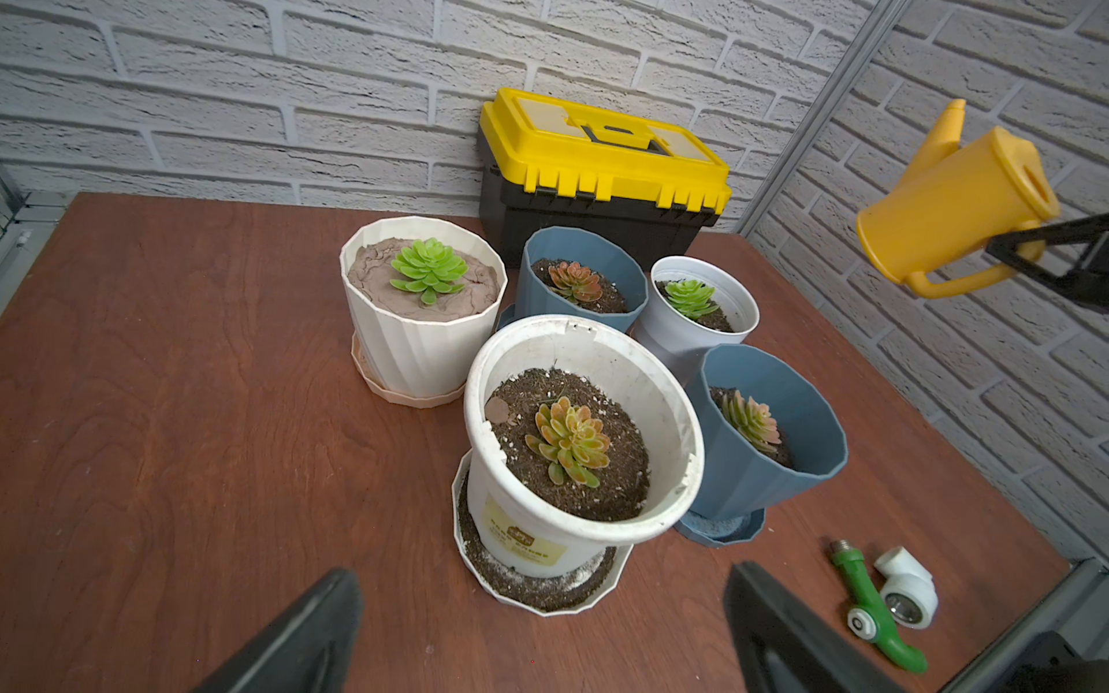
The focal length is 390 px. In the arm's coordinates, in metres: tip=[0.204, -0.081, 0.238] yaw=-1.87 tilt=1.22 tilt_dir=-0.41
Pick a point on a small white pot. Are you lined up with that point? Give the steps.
Small white pot: at (540, 338)
Where the gripper would land if lowered straight down: (443, 679)
Error right in the picture ≈ 0.030 m
Error up in the picture ≈ 0.191 m
Picture right, in the arm's axes = (cos(yaw), sin(yaw)) = (cos(-1.87), sin(-1.87)) = (-0.295, -0.956)
Picture up, in the arm's axes = (-sin(yaw), cos(yaw)) = (0.956, -0.295)
Move = error right · picture right + error up · picture up = 0.030 · (-0.295, -0.956) + 0.191 · (0.956, -0.295) = (0.174, -0.085) m
New position = tip + move = (0.204, -0.081) + (0.174, -0.085) = (0.378, -0.166) m
Length of the move = √(0.174² + (-0.085)²) = 0.194 m
Lined up (within 0.02 m)? 0.194 ≥ 0.02, so no
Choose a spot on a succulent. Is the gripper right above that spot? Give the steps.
Succulent: at (575, 446)
Where the gripper would land if lowered straight down: (443, 679)
Error right in the picture ≈ 0.060 m
Error up in the picture ≈ 0.114 m
Picture right, in the arm's axes = (cos(yaw), sin(yaw)) = (cos(-1.87), sin(-1.87)) = (-0.295, -0.956)
Picture up, in the arm's axes = (-sin(yaw), cos(yaw)) = (0.956, -0.295)
Move = error right · picture right + error up · picture up = 0.060 · (-0.295, -0.956) + 0.114 · (0.956, -0.295) = (0.091, -0.091) m
New position = tip + move = (0.204, -0.081) + (0.091, -0.091) = (0.295, -0.172) m
Length of the move = √(0.091² + (-0.091)²) = 0.129 m
Lined up (within 0.02 m)? 0.129 ≥ 0.02, so no
